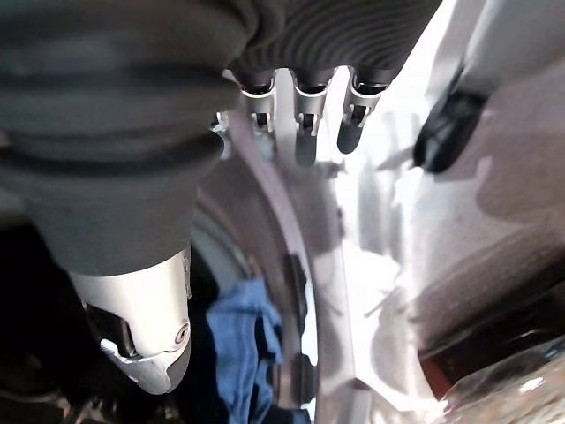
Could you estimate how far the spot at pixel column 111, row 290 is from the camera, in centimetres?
7.6 cm.
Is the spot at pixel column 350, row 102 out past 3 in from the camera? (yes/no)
Yes.
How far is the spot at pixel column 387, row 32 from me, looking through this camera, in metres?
0.073 m.
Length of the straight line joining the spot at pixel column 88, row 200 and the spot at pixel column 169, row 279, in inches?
1.4 in.
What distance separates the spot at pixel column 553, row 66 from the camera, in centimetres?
17.0 cm.
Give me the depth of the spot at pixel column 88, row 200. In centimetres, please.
5.5 cm.
